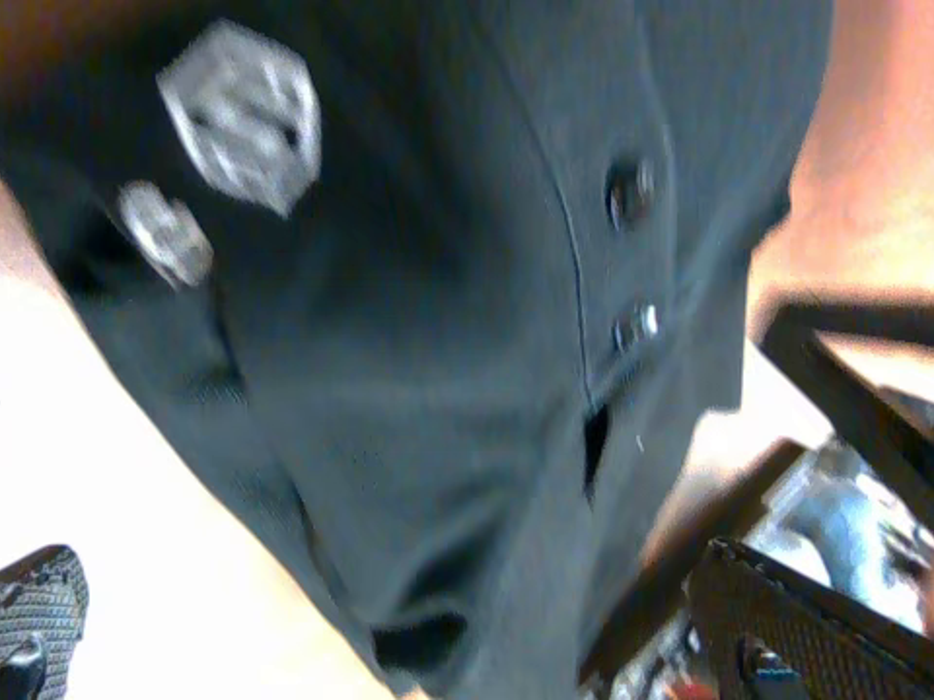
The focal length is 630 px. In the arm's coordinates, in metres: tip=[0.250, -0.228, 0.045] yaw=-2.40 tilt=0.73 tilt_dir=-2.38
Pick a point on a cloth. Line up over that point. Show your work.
Cloth: pixel (392, 387)
Going straight down, the gripper lands at: (243, 453)
Offset right in the picture ≈ 0.021 m
Offset up in the picture ≈ 0.015 m
Picture right, in the arm's axes = (cos(yaw), sin(yaw)) = (cos(-2.40), sin(-2.40)) = (-0.737, -0.675)
Picture up, in the arm's axes = (-sin(yaw), cos(yaw)) = (0.675, -0.737)
Move = offset right × picture right + offset up × picture up = 0.021 × (-0.737, -0.675) + 0.015 × (0.675, -0.737) = (-0.005, -0.025) m
New position = tip + move = (0.250, -0.228) + (-0.005, -0.025) = (0.245, -0.253) m
Length of the move = √((-0.005)² + (-0.025)²) = 0.025 m
Lined up before moving (within 0.02 m)? 0.025 ≥ 0.02, so no
